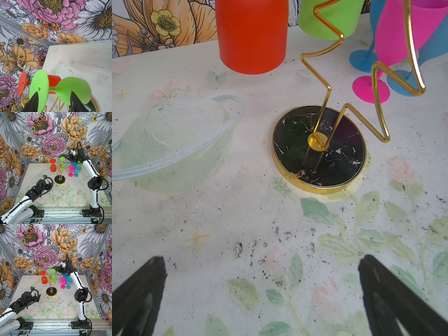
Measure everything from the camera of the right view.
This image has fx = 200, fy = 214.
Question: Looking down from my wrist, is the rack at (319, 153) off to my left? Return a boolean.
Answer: false

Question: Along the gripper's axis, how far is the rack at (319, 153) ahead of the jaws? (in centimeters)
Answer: 23.0 centimeters

